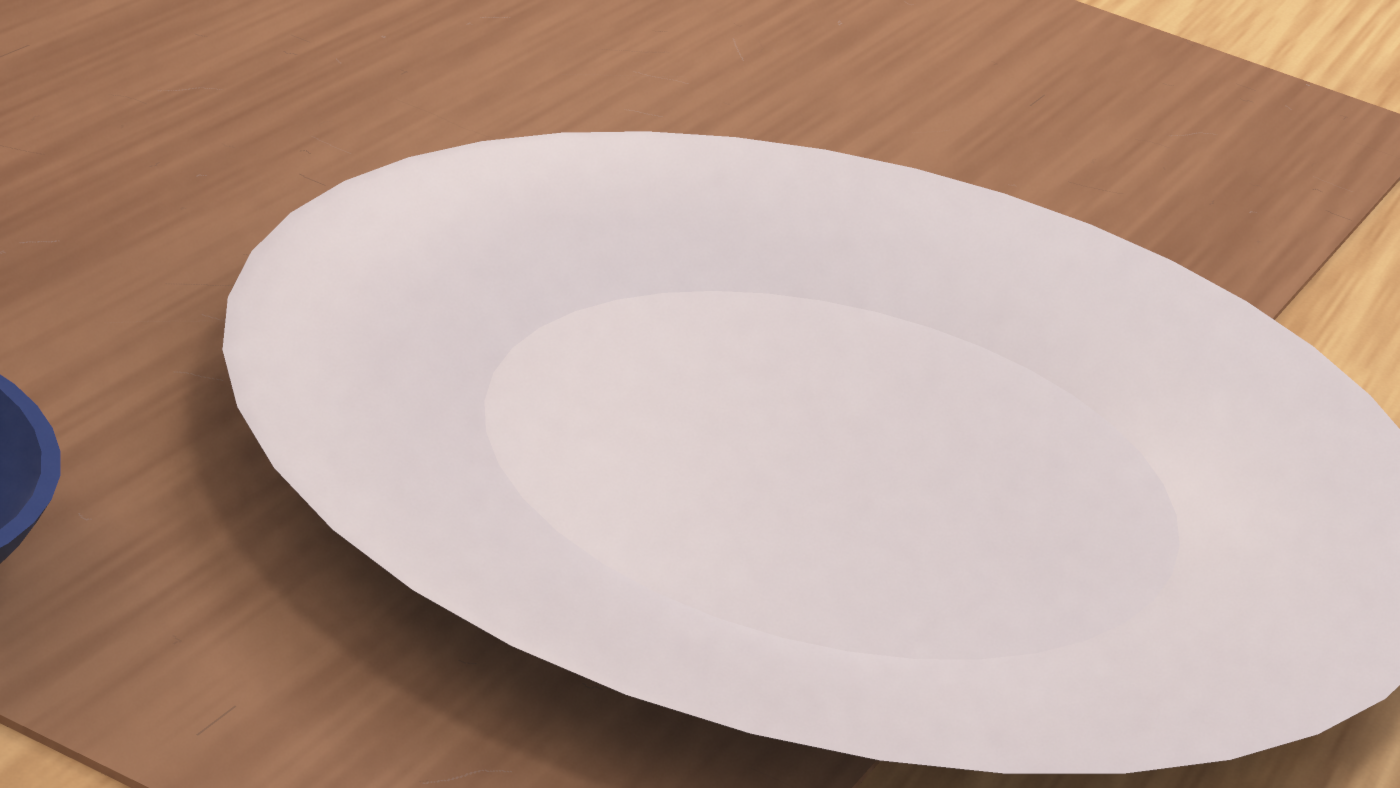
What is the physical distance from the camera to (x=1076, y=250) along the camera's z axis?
0.651 m

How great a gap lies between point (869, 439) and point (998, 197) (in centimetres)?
10.1

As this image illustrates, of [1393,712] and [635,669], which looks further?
[1393,712]

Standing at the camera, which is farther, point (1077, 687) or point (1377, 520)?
point (1377, 520)

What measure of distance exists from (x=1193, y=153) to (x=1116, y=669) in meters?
0.261

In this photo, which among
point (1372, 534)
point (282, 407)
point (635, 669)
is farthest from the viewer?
point (1372, 534)

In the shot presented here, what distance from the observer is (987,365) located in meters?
0.619

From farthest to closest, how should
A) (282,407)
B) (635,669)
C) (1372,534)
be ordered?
(1372,534) > (282,407) > (635,669)

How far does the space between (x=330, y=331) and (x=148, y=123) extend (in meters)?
0.115

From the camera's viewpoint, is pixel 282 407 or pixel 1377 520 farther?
pixel 1377 520

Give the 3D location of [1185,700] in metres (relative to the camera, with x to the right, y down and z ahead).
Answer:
(0.079, 0.050, 0.505)

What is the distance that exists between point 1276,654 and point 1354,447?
0.271 feet

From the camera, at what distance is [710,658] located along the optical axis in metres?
0.492

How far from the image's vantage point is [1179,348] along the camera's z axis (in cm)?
62.5

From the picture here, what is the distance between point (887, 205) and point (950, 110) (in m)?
0.097

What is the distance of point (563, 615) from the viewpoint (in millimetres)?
492

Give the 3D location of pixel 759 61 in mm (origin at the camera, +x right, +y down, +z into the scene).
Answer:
(14, -81, 750)

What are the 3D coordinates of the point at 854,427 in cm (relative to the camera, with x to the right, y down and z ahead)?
(2.9, 0.6, 58.6)

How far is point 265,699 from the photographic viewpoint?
0.479m

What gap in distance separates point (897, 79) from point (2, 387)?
1.021 feet

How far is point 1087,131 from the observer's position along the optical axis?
751mm

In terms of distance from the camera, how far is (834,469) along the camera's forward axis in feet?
1.869

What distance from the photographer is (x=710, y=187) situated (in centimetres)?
64.8
